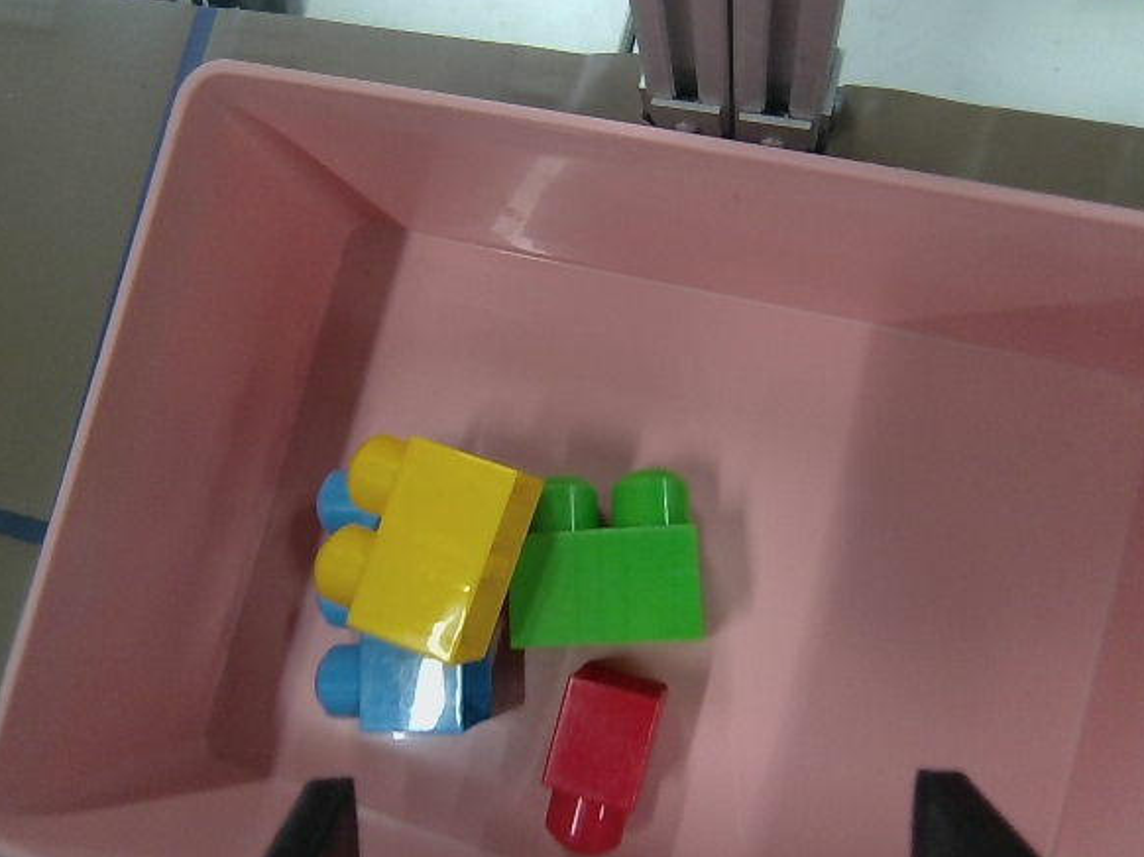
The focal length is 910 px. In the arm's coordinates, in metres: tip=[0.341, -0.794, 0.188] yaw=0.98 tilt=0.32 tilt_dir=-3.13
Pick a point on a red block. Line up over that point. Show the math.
Red block: at (608, 716)
Where the gripper would land: (688, 698)
Offset right in the image ≈ -0.024 m
Offset up in the image ≈ -0.003 m
Image right, in the arm's axes = (cos(yaw), sin(yaw)) = (cos(0.98), sin(0.98)) = (0.557, 0.830)
Image up, in the arm's axes = (-sin(yaw), cos(yaw)) = (-0.830, 0.557)
Move = offset right * image right + offset up * image up = -0.024 * (0.557, 0.830) + (-0.003) * (-0.830, 0.557) = (-0.011, -0.022) m
New position = tip + move = (0.341, -0.794) + (-0.011, -0.022) = (0.330, -0.816) m
Length of the move = sqrt((-0.011)^2 + (-0.022)^2) = 0.025 m
Lined up already (within 0.02 m)? 0.025 >= 0.02, so no
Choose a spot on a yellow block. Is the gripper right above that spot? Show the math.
Yellow block: at (421, 582)
Where the gripper would land: (688, 698)
Offset right in the image ≈ -0.075 m
Offset up in the image ≈ 0.041 m
Image right, in the arm's axes = (cos(yaw), sin(yaw)) = (cos(0.98), sin(0.98)) = (0.557, 0.830)
Image up, in the arm's axes = (-sin(yaw), cos(yaw)) = (-0.830, 0.557)
Move = offset right * image right + offset up * image up = -0.075 * (0.557, 0.830) + 0.041 * (-0.830, 0.557) = (-0.076, -0.039) m
New position = tip + move = (0.341, -0.794) + (-0.076, -0.039) = (0.265, -0.833) m
Length of the move = sqrt((-0.076)^2 + (-0.039)^2) = 0.085 m
Lined up (within 0.02 m)? 0.085 >= 0.02, so no
